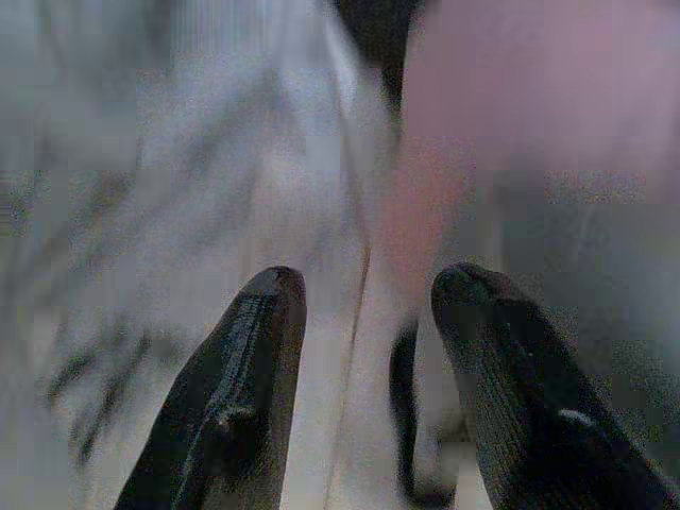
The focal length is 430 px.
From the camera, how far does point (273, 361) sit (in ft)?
0.21

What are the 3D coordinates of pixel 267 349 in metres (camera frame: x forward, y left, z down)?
(0.066, 0.012, 0.015)

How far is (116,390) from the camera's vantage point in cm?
54.0

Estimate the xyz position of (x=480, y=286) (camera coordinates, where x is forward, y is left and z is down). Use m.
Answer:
(0.080, -0.025, 0.006)

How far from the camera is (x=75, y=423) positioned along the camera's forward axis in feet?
1.75

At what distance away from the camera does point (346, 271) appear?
0.57 metres

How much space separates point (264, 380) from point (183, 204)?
56.8 cm

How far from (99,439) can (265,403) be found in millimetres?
588

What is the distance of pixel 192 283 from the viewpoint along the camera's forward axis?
563mm

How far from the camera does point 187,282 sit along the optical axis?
56.4 centimetres

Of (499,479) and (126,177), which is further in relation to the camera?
(126,177)

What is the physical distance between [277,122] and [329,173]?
0.342 feet

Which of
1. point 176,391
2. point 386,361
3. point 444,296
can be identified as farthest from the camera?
point 386,361

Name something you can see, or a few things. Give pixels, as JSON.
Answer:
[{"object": "pillow", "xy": [511, 95]}]

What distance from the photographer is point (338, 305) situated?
0.56 meters

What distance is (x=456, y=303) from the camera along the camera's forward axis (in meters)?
0.09

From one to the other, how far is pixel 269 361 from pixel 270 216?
528 mm

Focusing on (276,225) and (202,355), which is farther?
(276,225)
